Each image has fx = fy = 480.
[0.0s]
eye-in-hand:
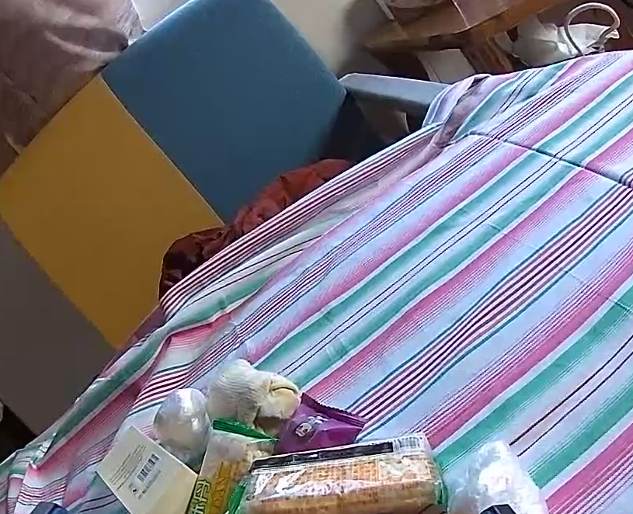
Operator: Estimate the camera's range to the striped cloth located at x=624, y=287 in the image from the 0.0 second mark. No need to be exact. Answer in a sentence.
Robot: The striped cloth located at x=624, y=287 in the image from the 0.0 second mark sits about 25 cm away.
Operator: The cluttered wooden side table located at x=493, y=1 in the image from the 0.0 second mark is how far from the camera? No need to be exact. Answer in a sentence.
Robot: I'd say 84 cm.
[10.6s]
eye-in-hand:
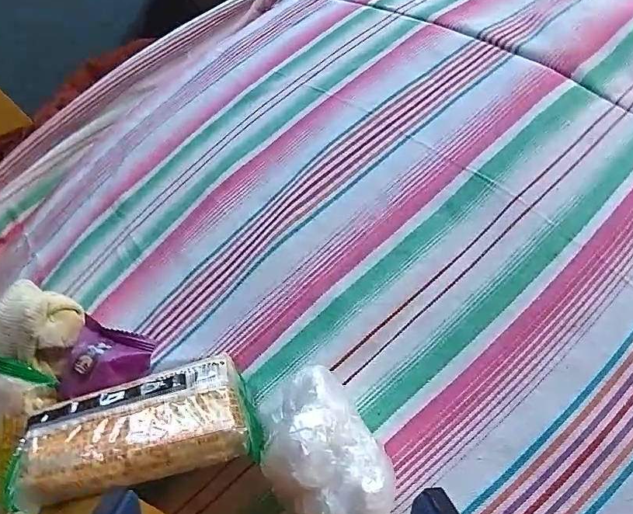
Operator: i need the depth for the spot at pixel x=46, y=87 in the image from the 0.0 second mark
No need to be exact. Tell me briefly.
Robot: Around 94 cm.
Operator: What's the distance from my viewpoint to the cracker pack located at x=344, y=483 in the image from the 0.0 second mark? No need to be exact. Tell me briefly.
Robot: 21 cm or so.
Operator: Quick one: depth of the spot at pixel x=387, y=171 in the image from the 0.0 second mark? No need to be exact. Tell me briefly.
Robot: Estimated at 56 cm.
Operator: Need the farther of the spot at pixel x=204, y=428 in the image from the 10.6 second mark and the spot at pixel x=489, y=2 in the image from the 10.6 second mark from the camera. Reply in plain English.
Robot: Farther: the spot at pixel x=489, y=2 in the image from the 10.6 second mark
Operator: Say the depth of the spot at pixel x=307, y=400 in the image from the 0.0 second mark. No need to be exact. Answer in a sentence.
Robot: The spot at pixel x=307, y=400 in the image from the 0.0 second mark sits about 29 cm away.
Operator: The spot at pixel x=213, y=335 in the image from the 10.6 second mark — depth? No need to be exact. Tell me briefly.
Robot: 22 cm, roughly.
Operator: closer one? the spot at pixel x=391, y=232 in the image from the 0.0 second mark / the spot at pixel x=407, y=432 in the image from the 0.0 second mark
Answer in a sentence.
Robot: I'd say the spot at pixel x=407, y=432 in the image from the 0.0 second mark.
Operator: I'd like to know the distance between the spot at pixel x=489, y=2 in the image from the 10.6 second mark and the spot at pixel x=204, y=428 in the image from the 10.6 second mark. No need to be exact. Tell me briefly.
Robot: Looks like 34 cm.
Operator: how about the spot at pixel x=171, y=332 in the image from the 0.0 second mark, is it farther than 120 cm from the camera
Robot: no
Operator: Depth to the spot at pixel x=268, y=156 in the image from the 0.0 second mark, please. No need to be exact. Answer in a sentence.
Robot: It's about 96 cm away.
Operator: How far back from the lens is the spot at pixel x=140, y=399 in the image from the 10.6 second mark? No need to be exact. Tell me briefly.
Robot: 17 cm.
